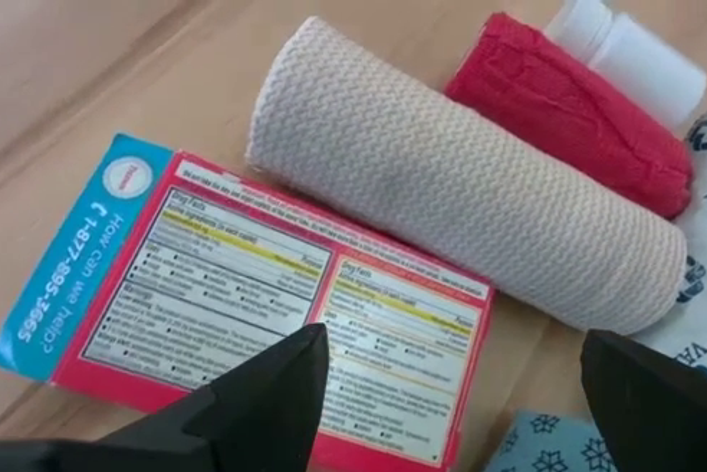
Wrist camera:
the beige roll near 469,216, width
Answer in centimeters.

4.8

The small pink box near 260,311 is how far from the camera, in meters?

0.143

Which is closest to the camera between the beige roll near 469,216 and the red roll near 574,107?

beige roll

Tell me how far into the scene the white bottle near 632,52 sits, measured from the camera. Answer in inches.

8.2

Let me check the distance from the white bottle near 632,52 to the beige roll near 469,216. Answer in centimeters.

12.5

